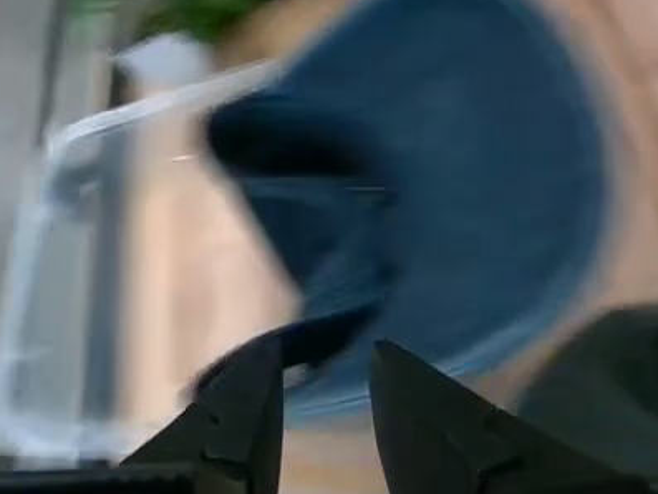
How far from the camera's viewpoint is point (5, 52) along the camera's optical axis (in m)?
2.27

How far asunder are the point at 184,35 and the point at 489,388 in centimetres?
35.6

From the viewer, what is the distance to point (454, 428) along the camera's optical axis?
0.229ft

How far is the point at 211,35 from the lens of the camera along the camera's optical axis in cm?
49.1

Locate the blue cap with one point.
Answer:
[478,181]

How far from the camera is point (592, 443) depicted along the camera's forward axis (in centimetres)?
23.6

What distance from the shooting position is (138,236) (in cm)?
45.5

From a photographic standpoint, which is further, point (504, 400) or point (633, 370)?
point (504, 400)

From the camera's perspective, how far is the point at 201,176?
1.483 feet

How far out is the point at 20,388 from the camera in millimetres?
261

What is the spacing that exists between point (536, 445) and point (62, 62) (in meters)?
2.43

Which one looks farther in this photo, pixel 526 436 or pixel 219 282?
pixel 219 282

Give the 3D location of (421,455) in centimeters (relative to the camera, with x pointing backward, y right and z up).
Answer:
(-7.7, 1.3, -3.0)

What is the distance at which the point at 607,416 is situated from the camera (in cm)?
24.0

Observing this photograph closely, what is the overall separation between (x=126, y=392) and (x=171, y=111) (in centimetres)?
25.4

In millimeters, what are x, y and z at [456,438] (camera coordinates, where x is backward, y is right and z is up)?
(-68, 16, -24)

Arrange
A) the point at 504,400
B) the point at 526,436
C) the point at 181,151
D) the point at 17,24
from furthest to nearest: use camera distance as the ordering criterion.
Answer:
1. the point at 17,24
2. the point at 181,151
3. the point at 504,400
4. the point at 526,436

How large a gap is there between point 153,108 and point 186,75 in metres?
0.04

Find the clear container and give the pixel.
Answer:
(62, 280)
